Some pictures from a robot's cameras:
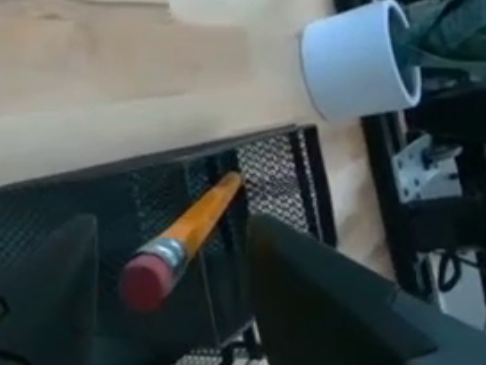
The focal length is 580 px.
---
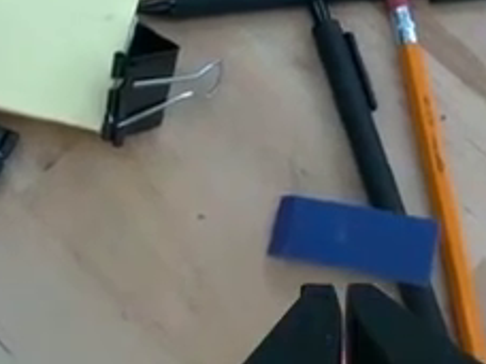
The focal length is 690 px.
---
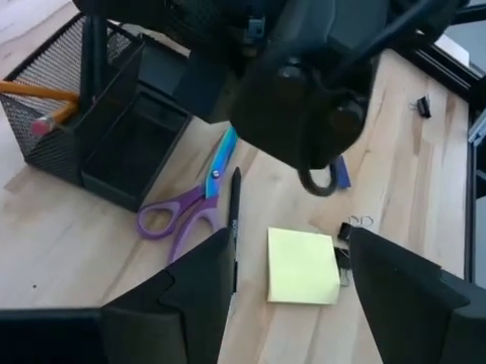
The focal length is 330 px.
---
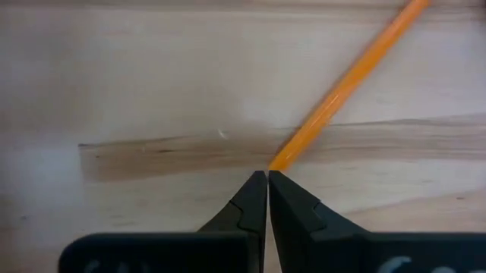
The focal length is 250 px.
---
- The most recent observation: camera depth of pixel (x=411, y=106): 12.6 cm
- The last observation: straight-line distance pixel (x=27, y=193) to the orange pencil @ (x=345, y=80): 15.9 cm
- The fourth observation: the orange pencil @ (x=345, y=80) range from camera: 11.8 cm
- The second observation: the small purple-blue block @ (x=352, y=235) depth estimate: 21.1 cm
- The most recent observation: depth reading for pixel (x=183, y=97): 11.2 cm
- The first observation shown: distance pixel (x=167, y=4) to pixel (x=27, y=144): 15.1 cm
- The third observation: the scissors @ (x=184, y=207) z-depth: 32.9 cm
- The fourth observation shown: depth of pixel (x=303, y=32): 11.4 cm
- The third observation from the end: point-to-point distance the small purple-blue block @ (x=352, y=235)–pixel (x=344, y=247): 0.5 cm
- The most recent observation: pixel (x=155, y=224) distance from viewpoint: 12.3 cm
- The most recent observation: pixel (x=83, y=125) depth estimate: 11.1 cm
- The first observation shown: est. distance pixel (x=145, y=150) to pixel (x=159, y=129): 2.0 cm
